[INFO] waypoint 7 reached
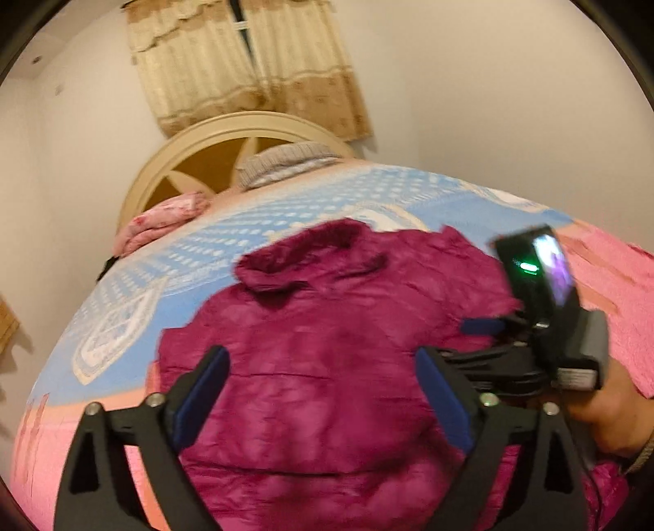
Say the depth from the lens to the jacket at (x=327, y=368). The distance between the lens and the jacket at (x=327, y=368) is 234mm.
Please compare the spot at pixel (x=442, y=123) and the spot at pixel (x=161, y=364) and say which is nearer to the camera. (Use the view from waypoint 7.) Between the spot at pixel (x=442, y=123) and the spot at pixel (x=161, y=364), the one more in the foreground is the spot at pixel (x=161, y=364).
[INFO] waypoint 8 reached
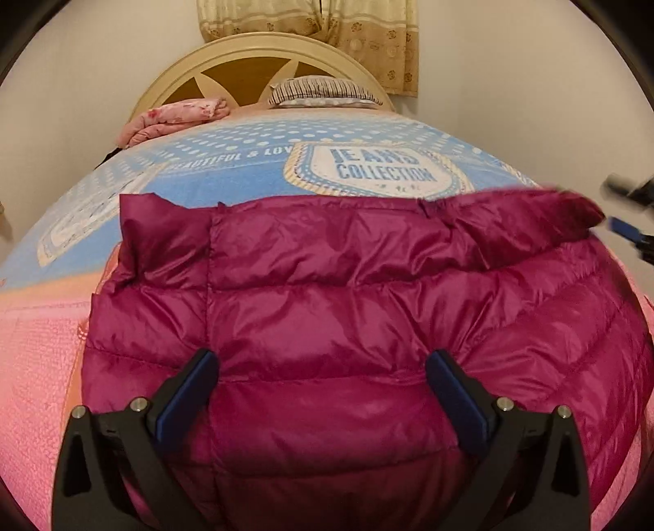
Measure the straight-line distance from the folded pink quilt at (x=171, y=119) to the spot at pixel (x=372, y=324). As the crow flies, the folded pink quilt at (x=171, y=119) to the spot at pixel (x=372, y=324) is 1227mm.
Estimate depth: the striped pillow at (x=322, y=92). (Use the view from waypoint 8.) In camera coordinates, the striped pillow at (x=322, y=92) has a depth of 1063mm.
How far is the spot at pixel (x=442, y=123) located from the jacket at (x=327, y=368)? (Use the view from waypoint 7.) The distance from the spot at pixel (x=442, y=123) to the jacket at (x=327, y=368) is 1876mm.
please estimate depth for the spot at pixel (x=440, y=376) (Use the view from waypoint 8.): From where the picture was taken, the spot at pixel (x=440, y=376) is about 87mm away.
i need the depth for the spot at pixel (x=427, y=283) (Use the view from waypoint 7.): The spot at pixel (x=427, y=283) sits 293mm from the camera.
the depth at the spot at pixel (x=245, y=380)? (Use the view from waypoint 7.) From where the picture was taken, the spot at pixel (x=245, y=380) is about 233mm away.
